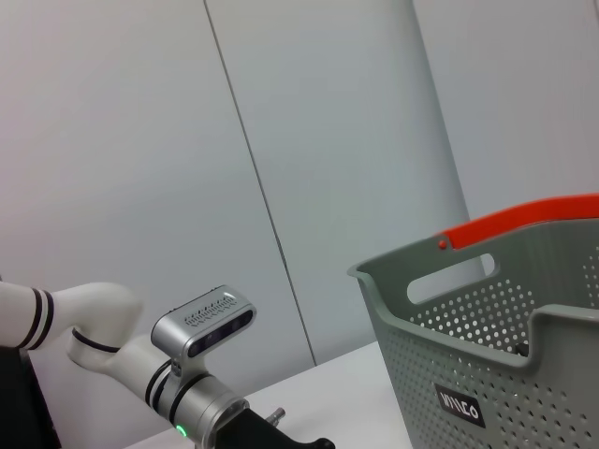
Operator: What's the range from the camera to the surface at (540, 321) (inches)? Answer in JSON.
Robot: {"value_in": 11.7}
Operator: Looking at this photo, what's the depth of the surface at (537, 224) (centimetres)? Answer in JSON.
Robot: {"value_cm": 63.1}
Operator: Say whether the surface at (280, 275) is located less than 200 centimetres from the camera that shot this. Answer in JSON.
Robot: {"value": true}
